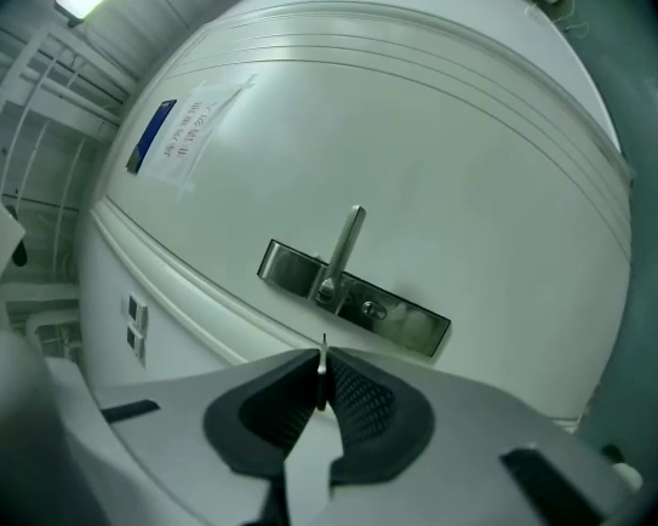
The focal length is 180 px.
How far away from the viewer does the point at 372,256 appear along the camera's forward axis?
281 mm

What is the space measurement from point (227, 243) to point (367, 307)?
27.8 centimetres

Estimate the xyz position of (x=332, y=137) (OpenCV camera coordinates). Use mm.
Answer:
(8, -229, 295)

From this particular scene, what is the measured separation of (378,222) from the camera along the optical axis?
0.281m

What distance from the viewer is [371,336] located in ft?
0.921

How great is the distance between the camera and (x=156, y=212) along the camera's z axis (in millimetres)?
353

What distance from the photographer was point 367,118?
0.940ft

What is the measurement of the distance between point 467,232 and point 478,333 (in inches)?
6.85

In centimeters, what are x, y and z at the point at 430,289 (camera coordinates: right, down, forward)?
(16.0, 4.1, 26.7)

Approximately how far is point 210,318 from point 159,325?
0.212 m

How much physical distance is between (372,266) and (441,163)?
22.2cm

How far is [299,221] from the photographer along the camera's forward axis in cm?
30.0

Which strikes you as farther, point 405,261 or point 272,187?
point 272,187

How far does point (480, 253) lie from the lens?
25.7cm

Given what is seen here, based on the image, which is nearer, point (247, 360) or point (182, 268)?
point (247, 360)

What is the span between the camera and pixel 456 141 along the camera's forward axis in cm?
26.4

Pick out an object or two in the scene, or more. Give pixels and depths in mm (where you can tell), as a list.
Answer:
- keyhole [371,309]: 273 mm
- sign [170,137]: 356 mm
- lock plate [410,320]: 266 mm
- key [322,362]
